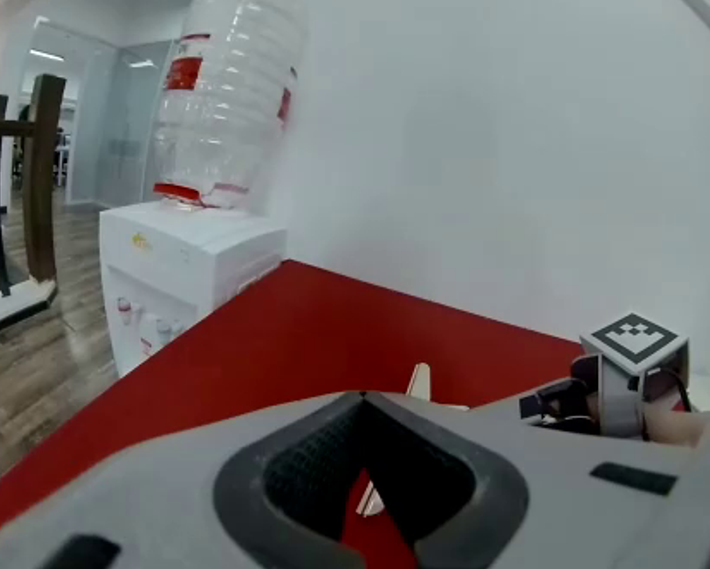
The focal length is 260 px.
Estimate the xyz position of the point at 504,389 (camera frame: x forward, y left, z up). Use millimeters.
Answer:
(371, -239, -172)

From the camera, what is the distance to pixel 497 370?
42.1 cm

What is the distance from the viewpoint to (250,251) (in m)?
0.461

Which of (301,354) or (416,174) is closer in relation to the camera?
(301,354)

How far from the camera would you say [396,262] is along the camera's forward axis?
2.056 feet

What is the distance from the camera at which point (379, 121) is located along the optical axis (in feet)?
1.711

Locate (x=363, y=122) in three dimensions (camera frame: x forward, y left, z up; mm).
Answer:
(527, -18, 368)

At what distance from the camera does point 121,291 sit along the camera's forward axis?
415 millimetres

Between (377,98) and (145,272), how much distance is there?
592 millimetres

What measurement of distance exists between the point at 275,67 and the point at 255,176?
0.737ft

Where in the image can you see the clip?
(418, 382)

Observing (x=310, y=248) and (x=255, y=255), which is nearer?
(x=255, y=255)

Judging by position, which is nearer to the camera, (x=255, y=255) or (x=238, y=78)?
(x=238, y=78)

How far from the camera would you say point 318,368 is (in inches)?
12.76

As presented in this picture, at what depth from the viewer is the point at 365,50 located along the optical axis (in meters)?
0.467

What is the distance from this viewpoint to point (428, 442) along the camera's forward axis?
0.066 metres

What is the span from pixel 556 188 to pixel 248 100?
694mm

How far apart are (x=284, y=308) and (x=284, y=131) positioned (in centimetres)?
42.8
